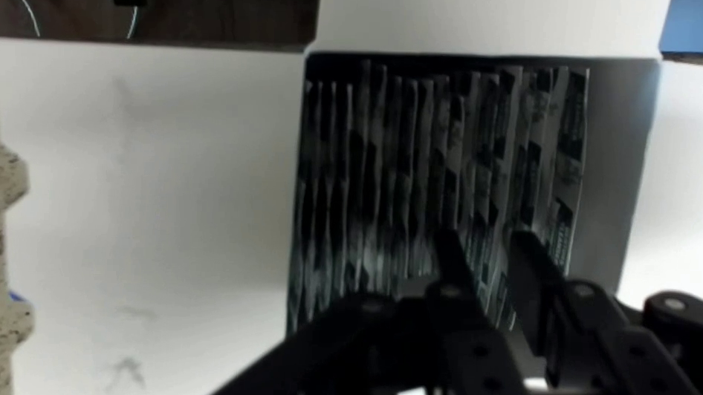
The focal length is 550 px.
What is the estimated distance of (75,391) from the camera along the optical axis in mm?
132

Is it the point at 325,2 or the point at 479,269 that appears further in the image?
the point at 479,269

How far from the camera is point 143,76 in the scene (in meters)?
0.123

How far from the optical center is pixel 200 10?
3.453ft

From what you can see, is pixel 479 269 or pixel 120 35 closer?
pixel 479 269

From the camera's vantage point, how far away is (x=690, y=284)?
161mm

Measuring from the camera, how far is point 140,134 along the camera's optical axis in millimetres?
126

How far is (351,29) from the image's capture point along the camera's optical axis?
14.0 cm

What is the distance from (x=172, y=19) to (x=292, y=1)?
0.745 feet

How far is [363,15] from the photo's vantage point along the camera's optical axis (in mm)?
139

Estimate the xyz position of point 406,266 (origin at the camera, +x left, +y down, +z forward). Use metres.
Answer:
(-0.019, 0.024, 0.188)

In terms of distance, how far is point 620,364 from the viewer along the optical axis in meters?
0.091

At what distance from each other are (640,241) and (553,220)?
3.1 centimetres

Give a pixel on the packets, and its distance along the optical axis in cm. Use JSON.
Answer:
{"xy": [365, 176], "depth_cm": 17.8}

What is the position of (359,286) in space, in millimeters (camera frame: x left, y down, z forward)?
(-3, 31, 187)

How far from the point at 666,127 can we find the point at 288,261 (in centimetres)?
11.7

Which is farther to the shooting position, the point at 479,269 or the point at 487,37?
the point at 479,269

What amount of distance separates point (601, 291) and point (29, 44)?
0.134 meters
